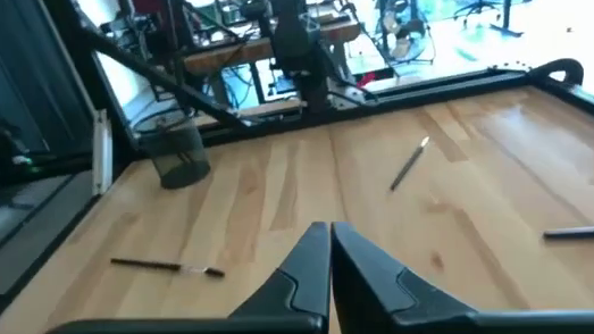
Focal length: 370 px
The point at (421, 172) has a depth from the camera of 0.46 m.
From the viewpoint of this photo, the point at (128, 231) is 0.48 m away.
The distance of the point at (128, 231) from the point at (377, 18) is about 3.72 m.
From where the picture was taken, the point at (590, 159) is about 0.41 m away.
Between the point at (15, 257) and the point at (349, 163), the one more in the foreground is the point at (349, 163).
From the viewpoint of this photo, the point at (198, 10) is 1.75 m away.
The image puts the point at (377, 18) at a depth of 3.70 m.
